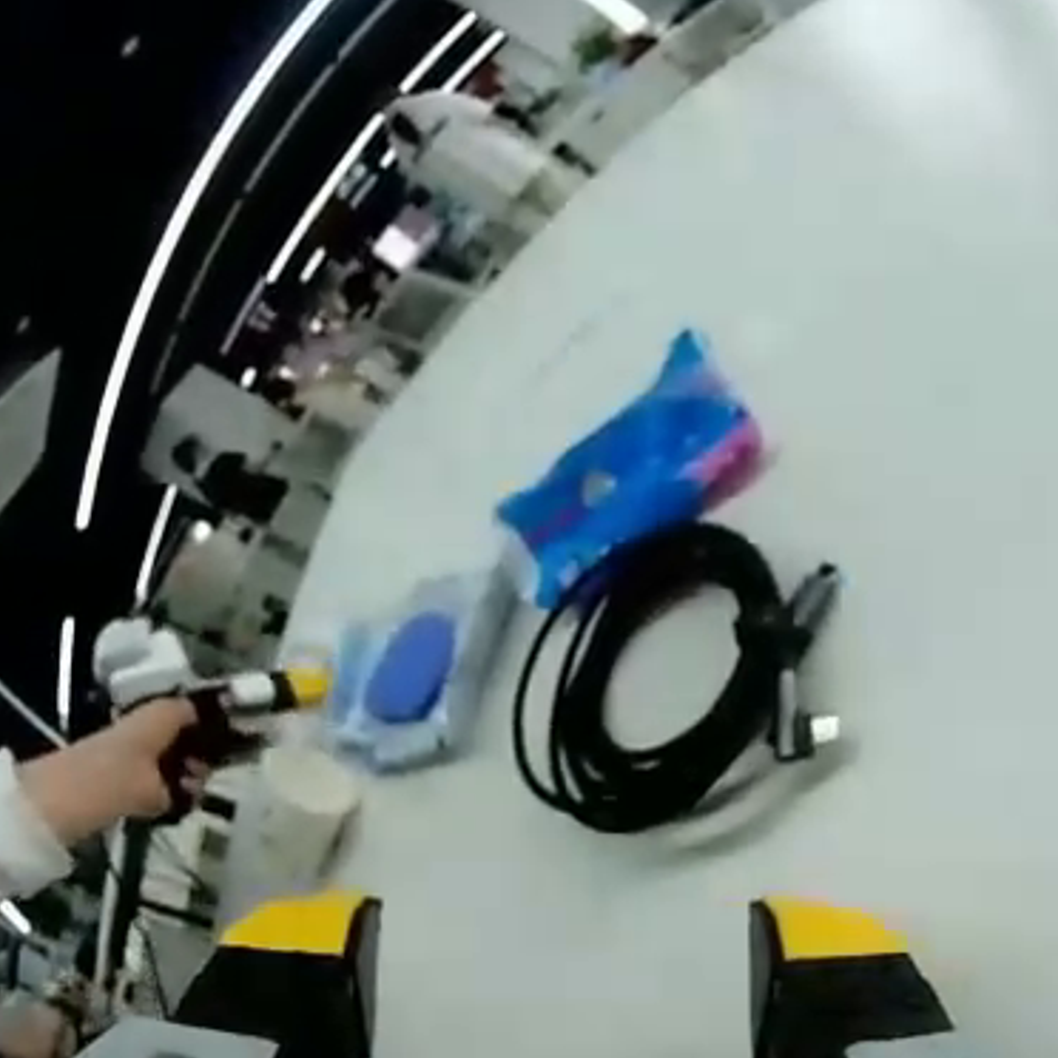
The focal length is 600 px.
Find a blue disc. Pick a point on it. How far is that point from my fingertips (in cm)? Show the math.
Where the fingertips would meet: at (601, 862), depth ≈ 12.8 cm
Blue disc: at (410, 675), depth ≈ 36.2 cm
Ahead = object depth - fingertip depth = 36.2 - 12.8 = 23.4 cm
Right of the fingertips ≈ -9.8 cm
Down from the fingertips ≈ -1.9 cm
Distance = √(ahead² + right² + down²) = √(23.4² + (-9.8)² + (-1.9)²) = 25.4 cm
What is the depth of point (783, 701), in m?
0.15
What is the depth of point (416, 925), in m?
0.26
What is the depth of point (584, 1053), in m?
0.15
